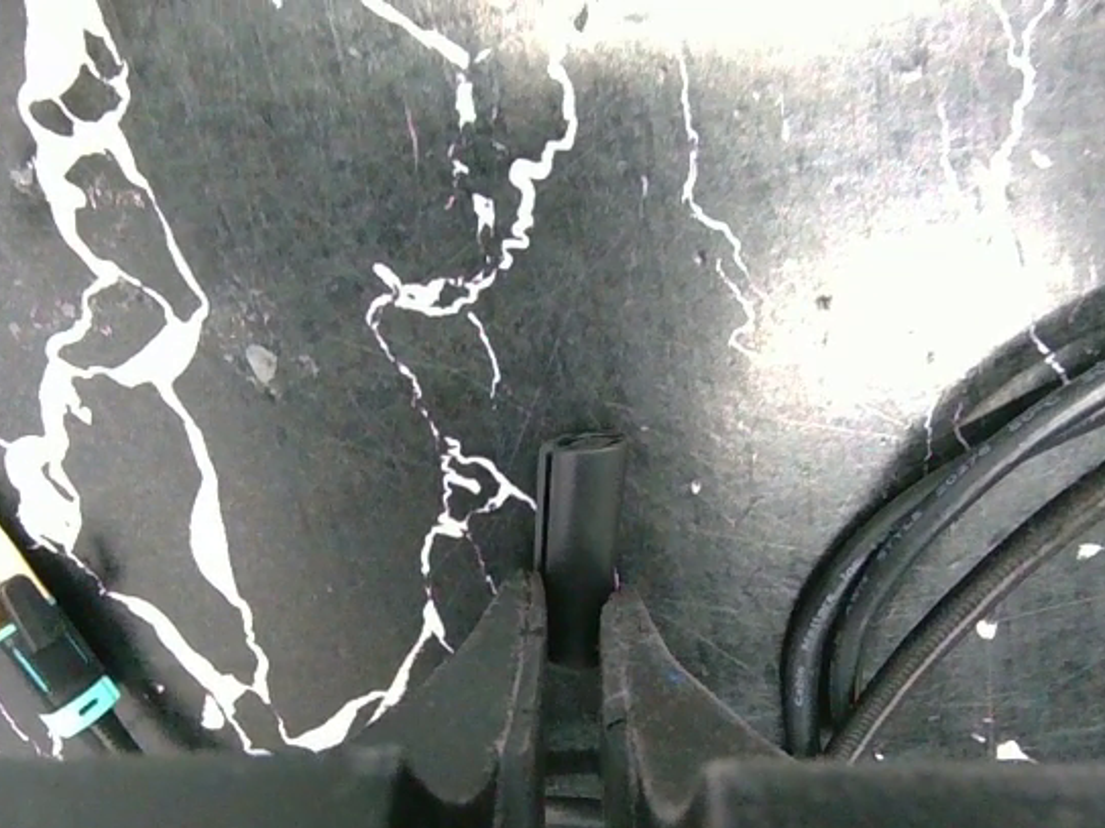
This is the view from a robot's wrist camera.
How wide does the hand have to open to take the small black tube at column 583, row 458, in millimeters? Just the number. Answer: 13
